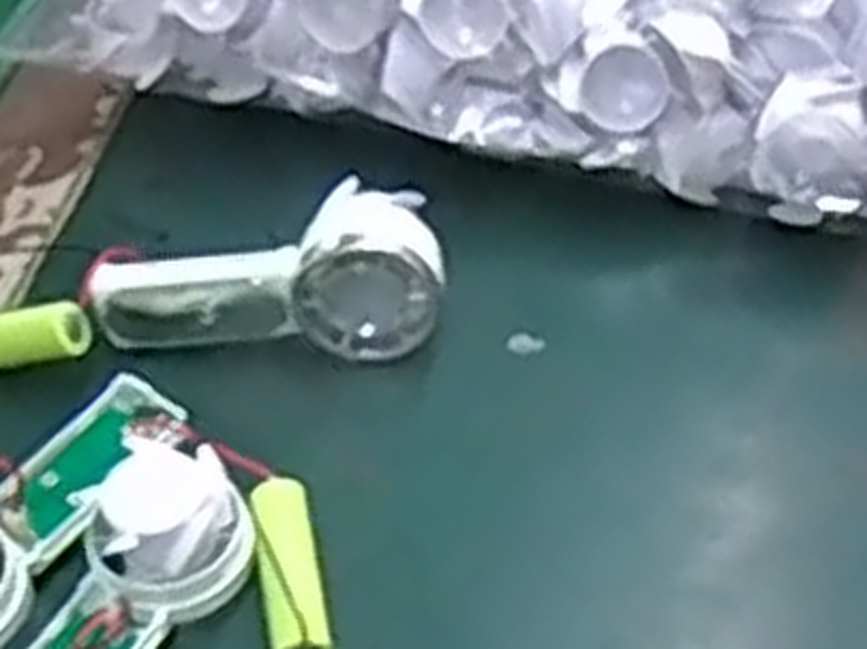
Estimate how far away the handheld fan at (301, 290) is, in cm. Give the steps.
Edge pixels: (86, 277), (444, 299)
Physical size: about 9.9 cm
Size in pixels = sqrt((444 - 86)^2 + (299 - 277)^2) = 359 px
Focal length: about 1640 px
Depth = focal length * physical size / size in pixels = 1640 * 9.9 / 359 = 45.2 cm
